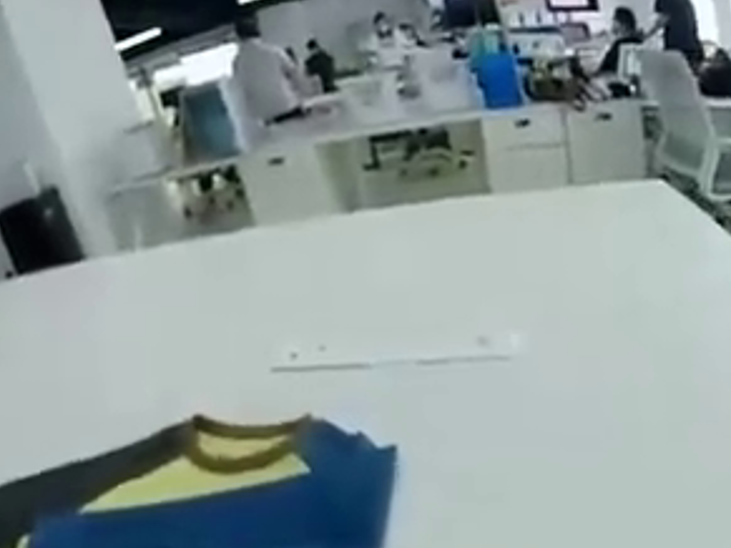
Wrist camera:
Prompt: What's the distance to the spot at <131, 285> from the camera position?
[a] 3.4 ft
[b] 5.4 ft
Response: [a]

Prompt: Compute the depth of the spot at <99, 219> in camera coordinates.
[a] 9.2 ft
[b] 6.5 ft
Response: [a]

Prompt: Farther one, the spot at <420, 526> or the spot at <285, 1>?
[a] the spot at <285, 1>
[b] the spot at <420, 526>
Response: [a]

Prompt: Given the spot at <104, 99> and the spot at <31, 147>, return the one closer to the camera.
[a] the spot at <31, 147>
[b] the spot at <104, 99>
Response: [a]

Prompt: Tell me the distance from the viewpoint to the spot at <242, 257>.
[a] 1.8 ft
[b] 3.4 ft
Response: [b]

Prompt: Between the spot at <285, 1> and the spot at <420, 526>, what's the distance?
[a] 40.9 ft
[b] 6.8 ft
[c] 22.5 ft
[d] 12.3 ft
Response: [c]

